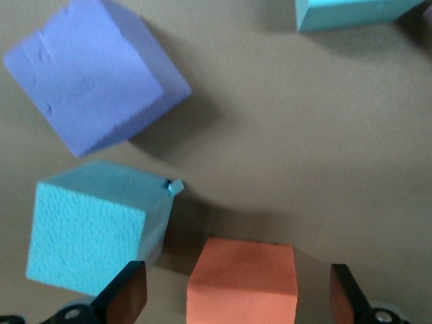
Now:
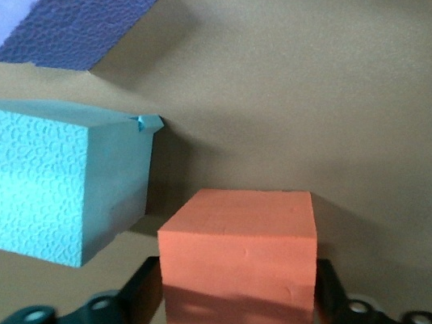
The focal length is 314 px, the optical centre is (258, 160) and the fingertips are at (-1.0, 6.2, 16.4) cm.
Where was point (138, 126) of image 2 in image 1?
[168, 194]
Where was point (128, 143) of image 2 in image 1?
[162, 208]
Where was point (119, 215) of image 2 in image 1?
[149, 259]
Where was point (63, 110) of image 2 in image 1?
[114, 181]
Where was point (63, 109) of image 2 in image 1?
[113, 179]
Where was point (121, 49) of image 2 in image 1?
[155, 126]
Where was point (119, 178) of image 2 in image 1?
[153, 233]
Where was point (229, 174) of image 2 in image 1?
[232, 225]
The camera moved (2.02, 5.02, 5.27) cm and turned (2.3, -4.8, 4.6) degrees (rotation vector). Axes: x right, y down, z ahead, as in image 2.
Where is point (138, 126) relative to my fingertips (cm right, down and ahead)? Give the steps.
Match in image 1: (168, 194)
Lens distortion: small
Without the rotation = (168, 194) rotated by (-2.3, 4.8, -4.6) degrees = (199, 212)
Disparity in y = 212 − 126 = 86 px
Pixels from centre = 212 − 160 = 52 px
Depth = (focal length × move down − pixels from centre × move ahead) / disparity = (314 × 5.02 − 52 × 5.27) / 86 = (1576.28 − 274.04) / 86 = 1302.24 / 86 = 15.1 cm
Right of the camera = (x − centre x) × depth / focal length = (138 − 258) × 15.1 / 314 = -5.8 cm
Down from the camera = (y − centre y) × depth / focal length = (126 − 160) × 15.1 / 314 = -1.6 cm
Offset = (right, down, depth) − fingertips = (-5.8, -1.6, 15.1) − (-1.0, 6.2, 16.4) = (-4.8, -7.8, -1.3) cm
Between the fingers? no
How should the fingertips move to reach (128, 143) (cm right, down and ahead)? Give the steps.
Match in image 1: (162, 208)
Lens distortion: small
Without the rotation = (162, 208) rotated by (-2.3, 4.8, -4.6) degrees = (194, 226)
Disparity in y = 226 − 143 = 83 px
Pixels from centre = 226 − 160 = 66 px
Depth = (focal length × move down − pixels from centre × move ahead) / disparity = (314 × 5.02 − 66 × 5.27) / 83 = (1576.28 − 347.82) / 83 = 1228.46 / 83 = 14.8 cm
Right of the camera = (x − centre x) × depth / focal length = (128 − 258) × 14.8 / 314 = -6.1 cm
Down from the camera = (y − centre y) × depth / focal length = (143 − 160) × 14.8 / 314 = -0.8 cm
Offset = (right, down, depth) − fingertips = (-6.1, -0.8, 14.8) − (-1.0, 6.2, 16.4) = (-5.1, -7.0, -1.6) cm
Between the fingers? no
